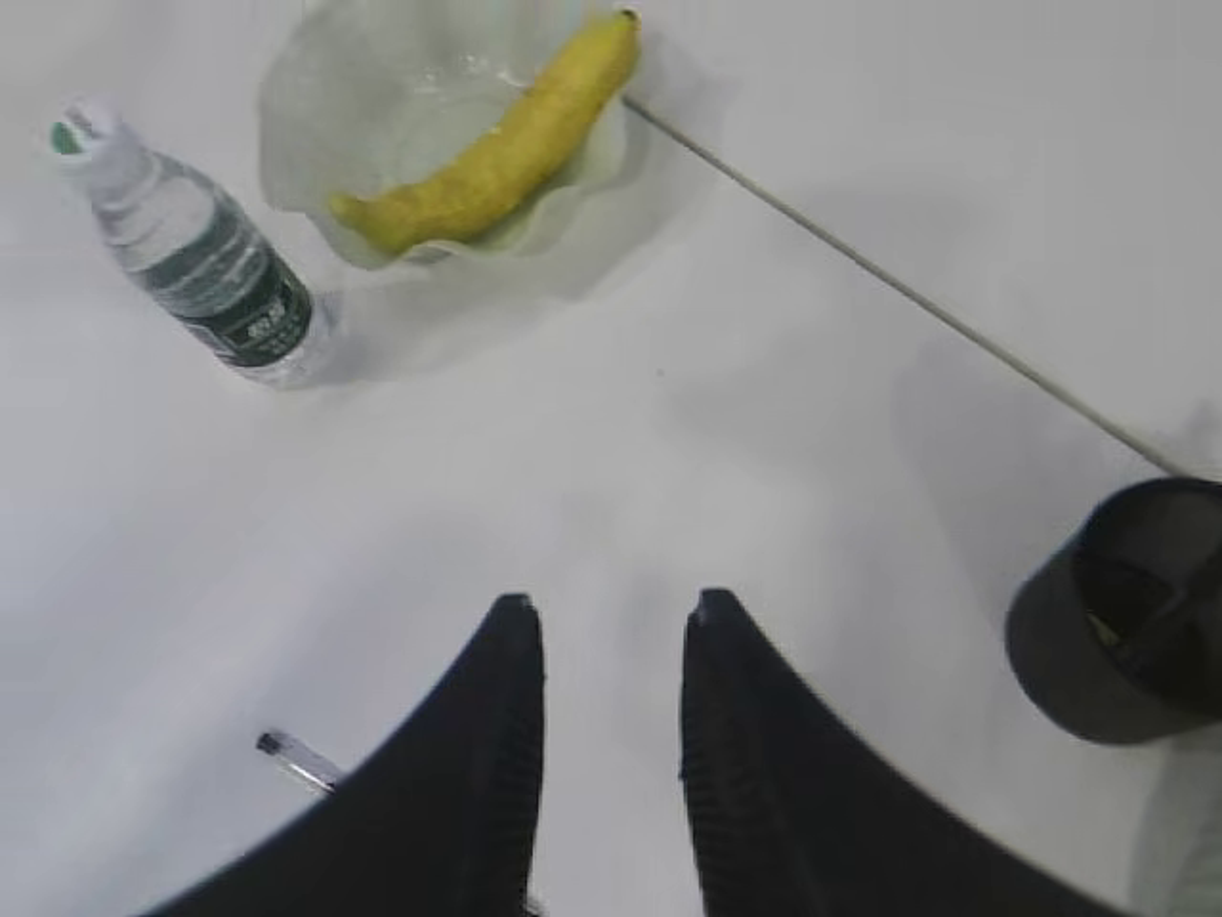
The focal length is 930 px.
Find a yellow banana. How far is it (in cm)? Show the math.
Location: (455, 205)
Edge pixels: (368, 240), (635, 62)
Size in the image = sqrt((635 - 368)**2 + (240 - 62)**2) = 321 px
Real size ~ 17.5 cm
Distance = focal length * real size / size in the image = 930 * 17.5 / 321 = 50.7 cm
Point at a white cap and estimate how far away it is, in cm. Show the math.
Location: (104, 157)
Edge pixels: (69, 180), (125, 123)
Size in the image = sqrt((125 - 69)**2 + (180 - 123)**2) = 80 px
Real size ~ 3.1 cm
Distance = focal length * real size / size in the image = 930 * 3.1 / 80 = 36.0 cm
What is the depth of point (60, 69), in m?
0.67
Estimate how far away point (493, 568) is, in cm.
46.7
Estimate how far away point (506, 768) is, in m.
0.09
